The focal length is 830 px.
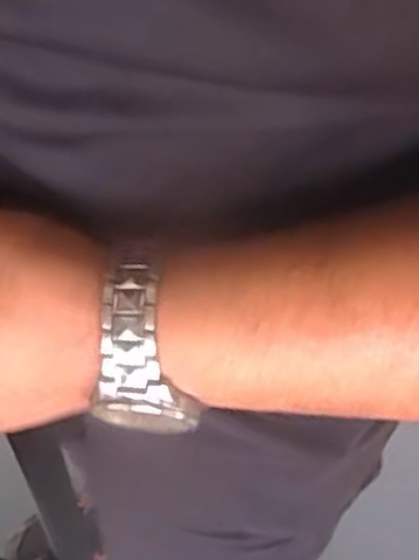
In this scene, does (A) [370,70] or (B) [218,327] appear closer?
(A) [370,70]

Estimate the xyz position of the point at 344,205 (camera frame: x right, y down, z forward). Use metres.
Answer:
(0.048, -0.026, 0.306)

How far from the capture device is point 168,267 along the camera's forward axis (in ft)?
0.911

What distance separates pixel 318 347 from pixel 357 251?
3.2 centimetres

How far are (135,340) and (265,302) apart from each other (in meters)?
0.044

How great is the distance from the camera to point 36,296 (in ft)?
0.911

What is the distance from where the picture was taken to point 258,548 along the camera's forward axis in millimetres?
498

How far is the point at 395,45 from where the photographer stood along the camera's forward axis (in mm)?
189

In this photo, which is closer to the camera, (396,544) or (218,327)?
(218,327)

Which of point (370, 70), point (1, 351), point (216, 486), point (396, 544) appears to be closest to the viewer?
point (370, 70)

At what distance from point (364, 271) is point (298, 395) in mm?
47

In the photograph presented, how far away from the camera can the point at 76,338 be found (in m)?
0.276

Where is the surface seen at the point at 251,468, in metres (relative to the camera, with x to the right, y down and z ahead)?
(0.023, 0.104, 0.454)

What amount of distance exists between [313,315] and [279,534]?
0.261 metres

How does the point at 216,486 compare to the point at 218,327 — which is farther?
the point at 216,486

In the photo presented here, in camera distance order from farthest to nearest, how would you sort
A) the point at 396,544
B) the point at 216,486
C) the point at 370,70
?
1. the point at 396,544
2. the point at 216,486
3. the point at 370,70

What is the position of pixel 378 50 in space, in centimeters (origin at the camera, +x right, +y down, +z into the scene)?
(3.7, -5.0, 19.3)

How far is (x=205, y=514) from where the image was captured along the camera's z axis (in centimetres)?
49.3

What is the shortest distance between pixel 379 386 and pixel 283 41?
113 millimetres

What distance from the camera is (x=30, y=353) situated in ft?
0.912

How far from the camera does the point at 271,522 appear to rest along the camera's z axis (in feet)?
1.561

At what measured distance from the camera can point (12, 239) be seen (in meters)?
0.285
